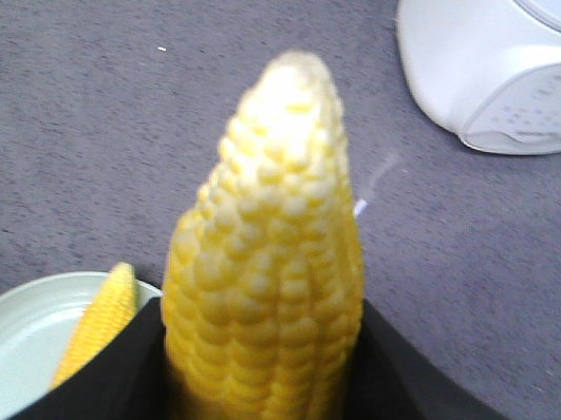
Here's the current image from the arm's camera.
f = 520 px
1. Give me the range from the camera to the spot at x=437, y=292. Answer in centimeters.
45.0 centimeters
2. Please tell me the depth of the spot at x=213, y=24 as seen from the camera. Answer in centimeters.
52.3 centimeters
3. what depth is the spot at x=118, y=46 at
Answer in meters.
0.487 meters
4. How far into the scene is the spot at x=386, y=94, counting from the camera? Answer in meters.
0.530 meters
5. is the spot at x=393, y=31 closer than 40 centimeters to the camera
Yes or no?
No
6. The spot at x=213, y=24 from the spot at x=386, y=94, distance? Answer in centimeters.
18.7 centimeters
